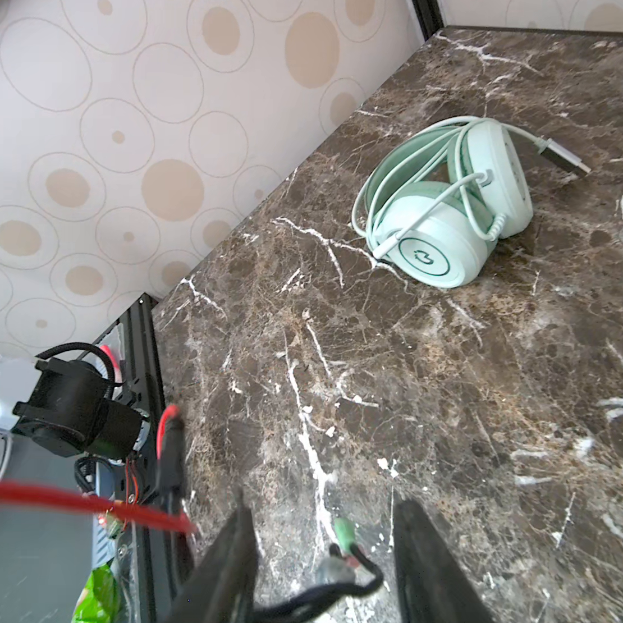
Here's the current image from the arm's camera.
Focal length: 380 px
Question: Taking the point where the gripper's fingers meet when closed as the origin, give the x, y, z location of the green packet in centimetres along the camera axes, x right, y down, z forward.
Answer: (-22.3, 22.1, 28.1)

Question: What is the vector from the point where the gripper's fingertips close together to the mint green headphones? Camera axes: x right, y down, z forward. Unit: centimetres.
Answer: (9.1, -11.2, 21.3)

